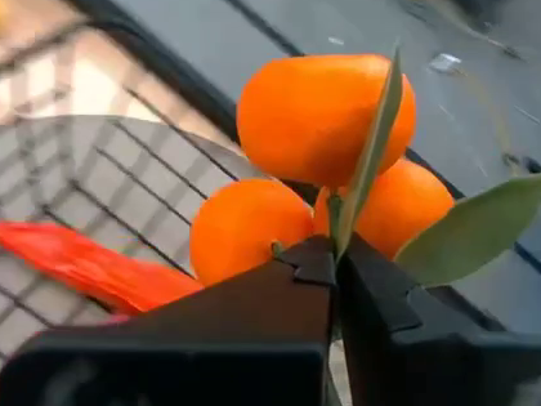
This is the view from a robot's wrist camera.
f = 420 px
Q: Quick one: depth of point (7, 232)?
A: 25.1cm
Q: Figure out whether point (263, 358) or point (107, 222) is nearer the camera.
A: point (263, 358)
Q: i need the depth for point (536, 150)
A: 249.3cm
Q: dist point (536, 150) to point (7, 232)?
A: 287.6cm
